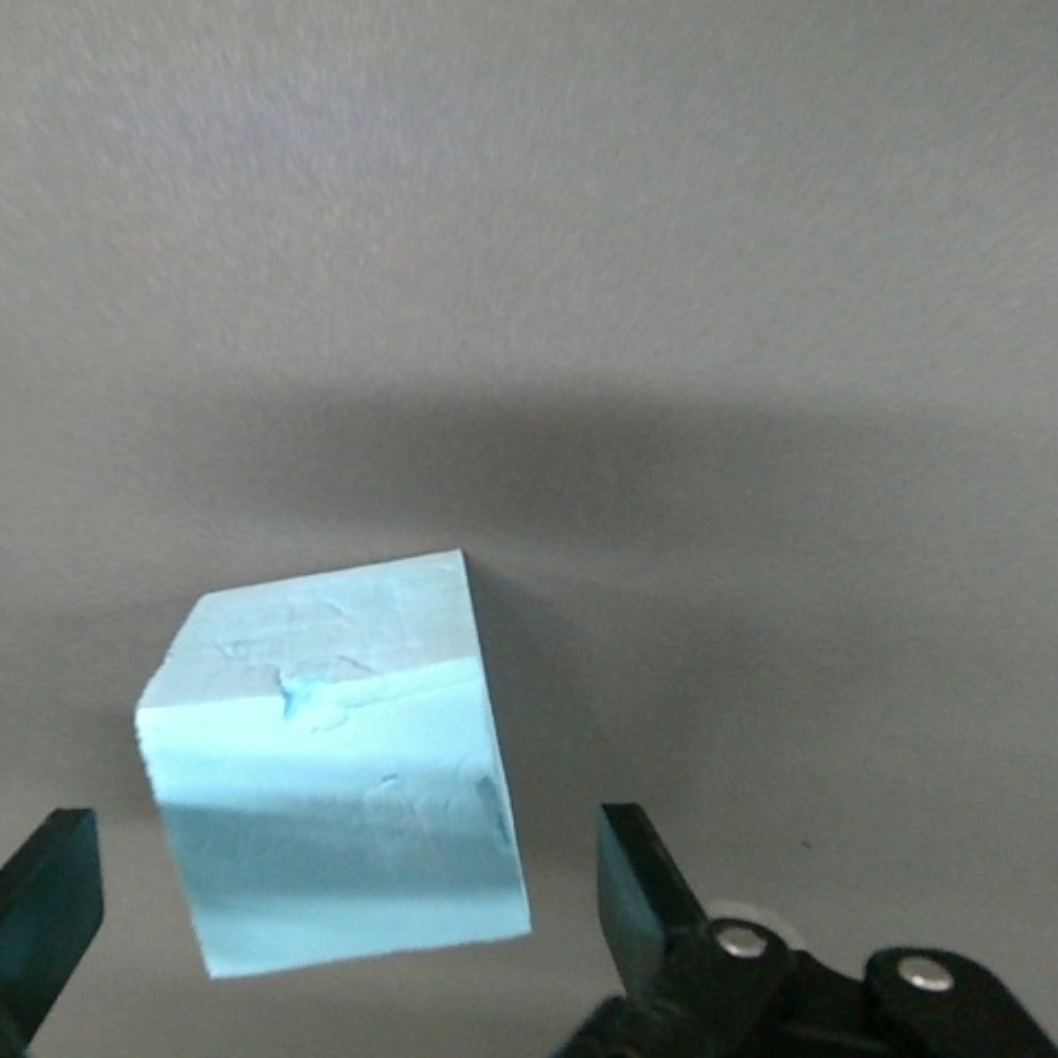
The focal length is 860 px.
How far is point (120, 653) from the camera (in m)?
0.203
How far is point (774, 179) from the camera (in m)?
0.169
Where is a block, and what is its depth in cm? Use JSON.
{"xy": [318, 732], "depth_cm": 13.7}
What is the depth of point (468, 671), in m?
0.133
